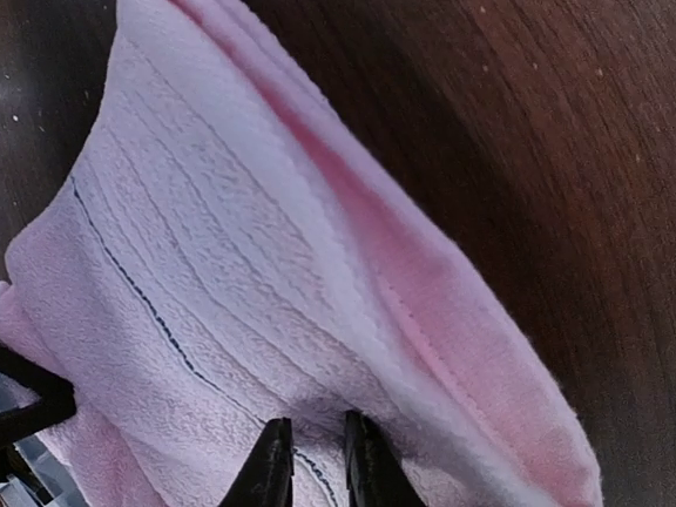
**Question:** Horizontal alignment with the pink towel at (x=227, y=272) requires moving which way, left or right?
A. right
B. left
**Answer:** B

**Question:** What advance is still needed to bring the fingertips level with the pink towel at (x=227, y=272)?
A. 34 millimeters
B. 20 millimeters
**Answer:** B

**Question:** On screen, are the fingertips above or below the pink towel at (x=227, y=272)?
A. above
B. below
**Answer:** B

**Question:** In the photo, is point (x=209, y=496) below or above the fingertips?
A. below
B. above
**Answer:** A

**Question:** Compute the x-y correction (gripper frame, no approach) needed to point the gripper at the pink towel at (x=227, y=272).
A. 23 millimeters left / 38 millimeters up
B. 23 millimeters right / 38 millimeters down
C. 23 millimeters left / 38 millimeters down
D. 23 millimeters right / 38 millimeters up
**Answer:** A

